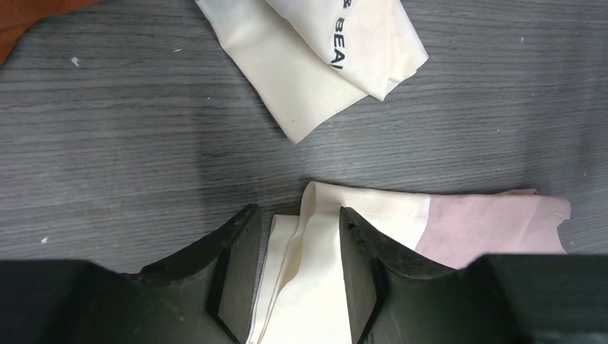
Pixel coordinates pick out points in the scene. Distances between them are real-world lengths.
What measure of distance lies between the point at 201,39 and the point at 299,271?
12.1 centimetres

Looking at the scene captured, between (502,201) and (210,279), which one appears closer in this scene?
(210,279)

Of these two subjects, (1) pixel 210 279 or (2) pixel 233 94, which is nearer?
(1) pixel 210 279

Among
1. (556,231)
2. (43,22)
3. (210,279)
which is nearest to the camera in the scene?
(210,279)

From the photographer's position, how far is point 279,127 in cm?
14.6

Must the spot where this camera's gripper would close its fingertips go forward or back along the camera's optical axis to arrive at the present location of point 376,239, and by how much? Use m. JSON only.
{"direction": "back", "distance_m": 0.053}

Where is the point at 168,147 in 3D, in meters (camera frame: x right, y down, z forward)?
(-0.058, -0.011, 0.132)

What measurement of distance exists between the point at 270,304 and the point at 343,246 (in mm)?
67

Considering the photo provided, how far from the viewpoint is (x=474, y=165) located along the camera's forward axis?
0.19 metres

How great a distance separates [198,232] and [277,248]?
41 millimetres

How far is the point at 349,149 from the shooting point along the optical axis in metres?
0.16

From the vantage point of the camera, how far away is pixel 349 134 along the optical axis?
6.21 inches

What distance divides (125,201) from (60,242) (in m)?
0.03

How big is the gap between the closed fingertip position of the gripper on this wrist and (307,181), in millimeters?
16

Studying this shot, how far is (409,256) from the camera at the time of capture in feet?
0.27

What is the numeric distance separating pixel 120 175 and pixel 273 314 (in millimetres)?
104

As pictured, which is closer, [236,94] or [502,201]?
[236,94]

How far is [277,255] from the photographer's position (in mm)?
161

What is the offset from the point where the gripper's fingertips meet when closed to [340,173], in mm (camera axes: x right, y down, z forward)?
(22, -18, 12)

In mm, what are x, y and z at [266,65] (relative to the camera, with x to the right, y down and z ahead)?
(-16, -46, 132)

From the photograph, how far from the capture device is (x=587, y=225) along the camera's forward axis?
9.53 inches

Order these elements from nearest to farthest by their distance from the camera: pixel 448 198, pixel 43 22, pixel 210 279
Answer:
pixel 210 279 < pixel 43 22 < pixel 448 198

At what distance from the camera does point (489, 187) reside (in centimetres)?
19.8

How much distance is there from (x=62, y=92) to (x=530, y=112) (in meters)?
0.25

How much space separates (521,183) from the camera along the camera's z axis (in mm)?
207

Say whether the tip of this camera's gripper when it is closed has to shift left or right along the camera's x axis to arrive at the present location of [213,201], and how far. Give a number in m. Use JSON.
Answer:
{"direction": "left", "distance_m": 0.040}

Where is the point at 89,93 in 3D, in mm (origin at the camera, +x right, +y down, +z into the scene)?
(-83, -31, 119)
